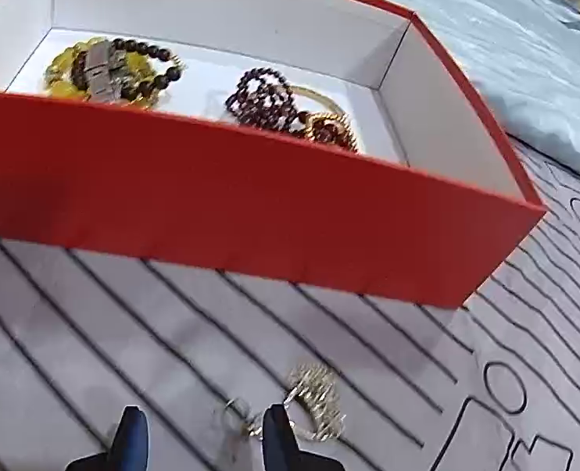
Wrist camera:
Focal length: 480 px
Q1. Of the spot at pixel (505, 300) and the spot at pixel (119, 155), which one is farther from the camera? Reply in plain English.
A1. It would be the spot at pixel (505, 300).

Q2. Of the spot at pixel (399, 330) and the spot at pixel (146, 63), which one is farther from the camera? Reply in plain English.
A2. It would be the spot at pixel (146, 63).

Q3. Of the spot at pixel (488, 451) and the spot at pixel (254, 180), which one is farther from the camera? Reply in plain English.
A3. It would be the spot at pixel (488, 451).

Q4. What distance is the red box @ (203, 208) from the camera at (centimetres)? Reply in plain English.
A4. Roughly 15.1 centimeters from the viewpoint.

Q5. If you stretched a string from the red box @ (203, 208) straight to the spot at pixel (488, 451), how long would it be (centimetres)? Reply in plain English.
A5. Around 14.2 centimeters, point to point.

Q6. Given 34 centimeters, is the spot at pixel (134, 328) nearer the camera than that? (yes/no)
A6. yes

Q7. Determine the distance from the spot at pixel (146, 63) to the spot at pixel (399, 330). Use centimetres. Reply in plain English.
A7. About 18.7 centimeters, straight-line.

